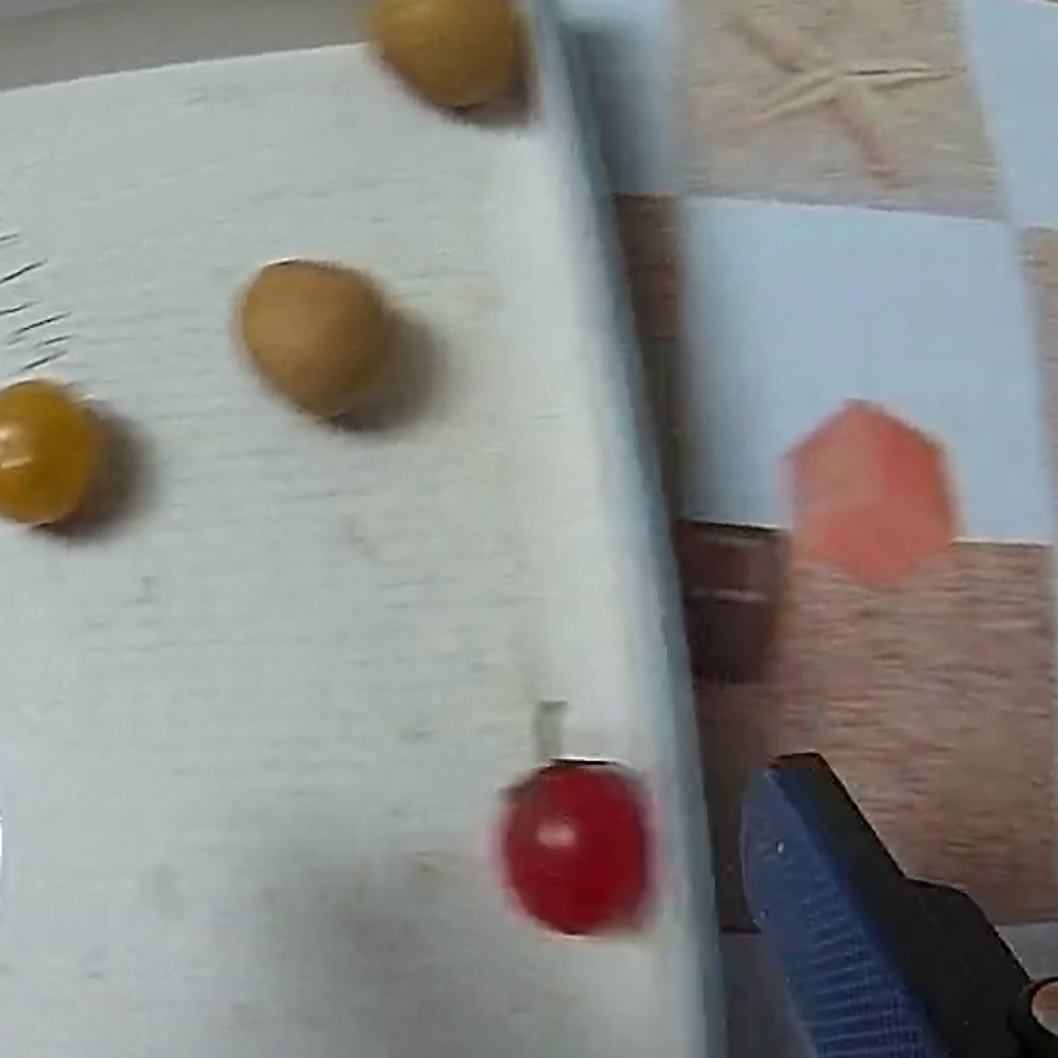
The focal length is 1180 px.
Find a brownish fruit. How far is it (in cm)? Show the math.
Position in the image: (445, 29)
Endpoints: (386, 62), (514, 11)
Span in the image = √((514 − 386)² + (62 − 11)²) = 138 px
Actual span ≈ 2.5 cm
Distance from the camera = focal length × actual span / span in the image = 1180 × 2.5 / 138 = 21.4 cm
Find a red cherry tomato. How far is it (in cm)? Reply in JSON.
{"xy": [572, 825], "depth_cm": 14.9}
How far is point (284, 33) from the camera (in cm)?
22.2
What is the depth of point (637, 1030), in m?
0.15
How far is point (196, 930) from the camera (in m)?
0.16
